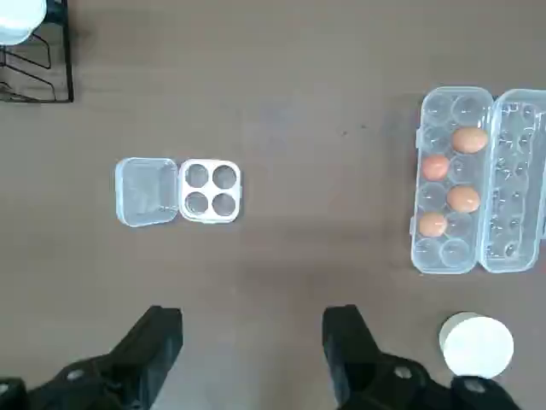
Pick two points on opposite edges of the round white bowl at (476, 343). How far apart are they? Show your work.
Real size: about 12.8 cm
Edges: (438, 341), (514, 349)
Apparent size = sqrt((514 - 438)^2 + (349 - 341)^2) = 76 px
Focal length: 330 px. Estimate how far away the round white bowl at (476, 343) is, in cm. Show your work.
Depth = focal length * real size / apparent size = 330 * 12.8 / 76 = 55.6 cm
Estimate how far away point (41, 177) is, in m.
0.586
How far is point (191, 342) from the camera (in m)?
0.625
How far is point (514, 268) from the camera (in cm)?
57.3
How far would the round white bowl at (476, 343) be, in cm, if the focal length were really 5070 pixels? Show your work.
Depth = focal length * real size / apparent size = 5070 * 12.8 / 76 = 853.9 cm
